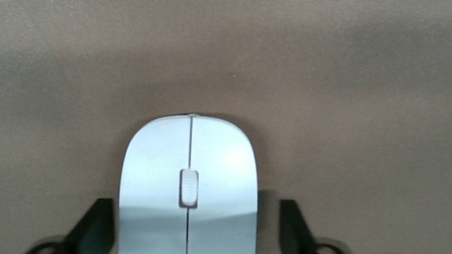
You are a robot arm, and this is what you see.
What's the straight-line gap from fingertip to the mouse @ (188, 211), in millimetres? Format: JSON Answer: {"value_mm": 36}
